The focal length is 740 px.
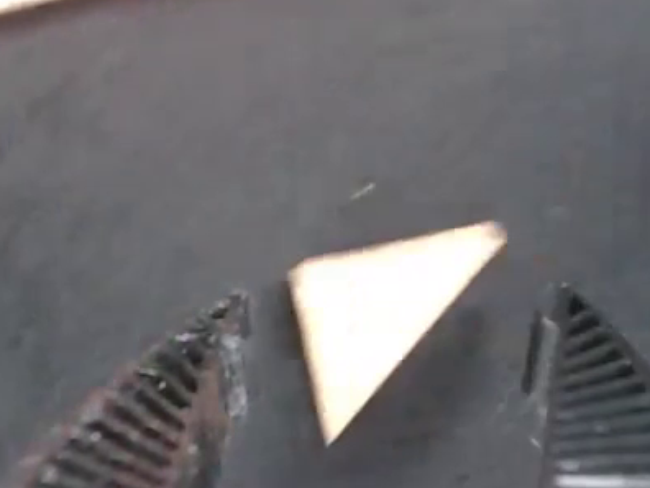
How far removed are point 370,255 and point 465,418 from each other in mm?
46

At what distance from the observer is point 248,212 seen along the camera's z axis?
13.5 centimetres

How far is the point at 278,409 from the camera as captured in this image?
15.5 cm

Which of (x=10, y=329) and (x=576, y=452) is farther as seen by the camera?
(x=10, y=329)

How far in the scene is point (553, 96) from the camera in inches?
5.29

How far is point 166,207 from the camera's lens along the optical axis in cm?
13.3

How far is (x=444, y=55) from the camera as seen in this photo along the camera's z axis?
0.13 meters

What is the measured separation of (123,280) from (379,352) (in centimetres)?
5.3

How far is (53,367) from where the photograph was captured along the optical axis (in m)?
0.14

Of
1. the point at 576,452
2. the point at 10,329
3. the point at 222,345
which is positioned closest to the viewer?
the point at 576,452

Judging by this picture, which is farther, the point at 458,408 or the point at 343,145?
the point at 458,408

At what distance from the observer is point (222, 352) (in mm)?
114

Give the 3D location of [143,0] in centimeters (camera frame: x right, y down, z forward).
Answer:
(-2.9, -3.9, 11.7)

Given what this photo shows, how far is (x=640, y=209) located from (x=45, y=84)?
112 mm

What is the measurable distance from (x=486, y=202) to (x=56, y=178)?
7.8 centimetres

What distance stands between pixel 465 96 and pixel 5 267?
87 mm

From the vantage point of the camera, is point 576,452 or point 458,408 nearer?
point 576,452

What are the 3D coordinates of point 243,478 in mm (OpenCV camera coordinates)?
(-17, 50, 161)

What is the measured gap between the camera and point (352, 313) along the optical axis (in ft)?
0.48

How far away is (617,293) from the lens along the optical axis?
0.15 meters

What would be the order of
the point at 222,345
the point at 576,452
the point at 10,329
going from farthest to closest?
1. the point at 10,329
2. the point at 222,345
3. the point at 576,452

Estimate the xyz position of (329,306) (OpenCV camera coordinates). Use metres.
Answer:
(0.001, 0.012, 0.145)
